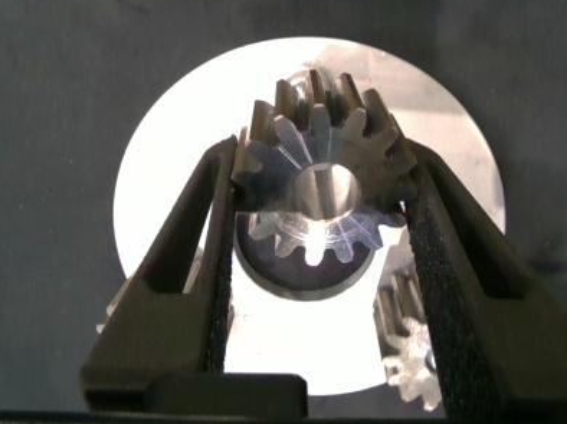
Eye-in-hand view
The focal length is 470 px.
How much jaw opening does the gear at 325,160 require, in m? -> 0.040
